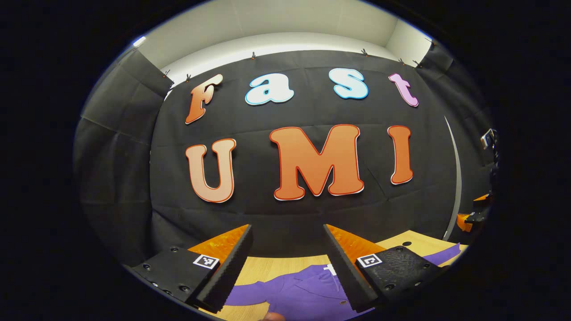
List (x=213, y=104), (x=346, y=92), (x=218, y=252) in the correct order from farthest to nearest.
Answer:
(x=213, y=104) → (x=346, y=92) → (x=218, y=252)

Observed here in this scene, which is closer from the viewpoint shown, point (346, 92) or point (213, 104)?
point (346, 92)

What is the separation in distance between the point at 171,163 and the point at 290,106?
0.748m

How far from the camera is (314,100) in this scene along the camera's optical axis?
57.5cm

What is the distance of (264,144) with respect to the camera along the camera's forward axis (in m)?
0.583

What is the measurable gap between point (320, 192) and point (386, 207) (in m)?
0.330

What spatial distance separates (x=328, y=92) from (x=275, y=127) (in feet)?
1.056

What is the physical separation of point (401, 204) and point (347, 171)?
362 mm

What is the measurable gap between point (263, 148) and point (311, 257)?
658mm

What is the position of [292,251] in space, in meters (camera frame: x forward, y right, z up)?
(0.585, 0.037, -0.490)

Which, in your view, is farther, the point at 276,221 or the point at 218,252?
the point at 276,221

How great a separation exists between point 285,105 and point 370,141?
1.353 feet

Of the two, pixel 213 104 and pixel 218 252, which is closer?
pixel 218 252

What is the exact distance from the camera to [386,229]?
0.555 meters

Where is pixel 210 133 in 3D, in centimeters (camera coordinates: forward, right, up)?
(63.2, -37.8, 18.0)

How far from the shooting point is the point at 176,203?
61.4 centimetres

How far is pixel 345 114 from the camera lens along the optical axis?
550mm

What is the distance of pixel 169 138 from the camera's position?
0.655 meters

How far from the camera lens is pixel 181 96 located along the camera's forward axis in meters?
0.693

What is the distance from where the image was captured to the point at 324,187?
21.41 inches

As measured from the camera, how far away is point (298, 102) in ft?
1.920

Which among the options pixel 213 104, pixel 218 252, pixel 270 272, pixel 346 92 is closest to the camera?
pixel 218 252

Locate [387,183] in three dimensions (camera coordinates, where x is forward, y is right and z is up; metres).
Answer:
(0.503, 0.448, -0.096)
